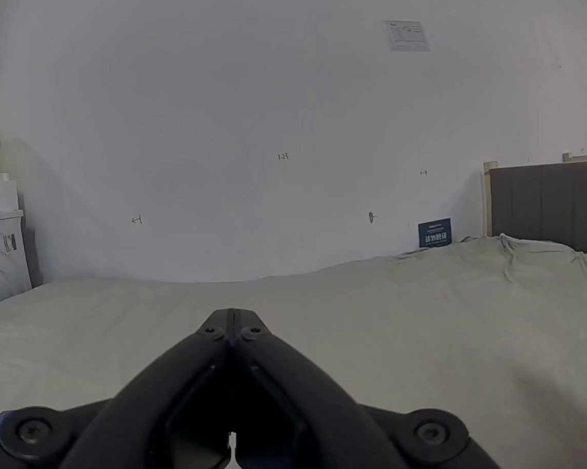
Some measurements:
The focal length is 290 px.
### Is pixel (305,371) or pixel (398,144) the nearer one?
pixel (305,371)

### Is pixel (91,224) or pixel (465,230) the nearer one?
pixel (91,224)

### How far does pixel (287,94) lie from the point of view of this shot (centimetres)? Number only.
108.8

### Give me the depth of pixel (196,233). Use centimetres. Number only.
114.1

### is the camera less than 200 cm away from pixel (287,185)
Yes

### What is the direct line distance between pixel (465,230) and pixel (196,233) (centimetres)? Number only.
123.2

